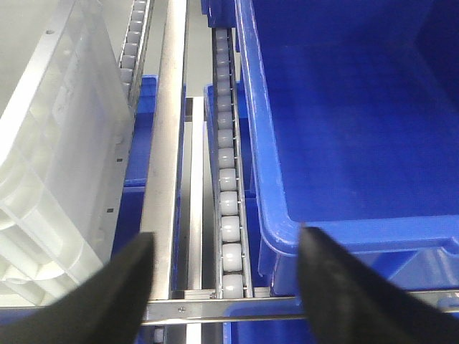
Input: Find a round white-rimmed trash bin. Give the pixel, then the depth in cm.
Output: No round white-rimmed trash bin in view.
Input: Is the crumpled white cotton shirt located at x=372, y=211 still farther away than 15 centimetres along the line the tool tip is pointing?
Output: Not in the image.
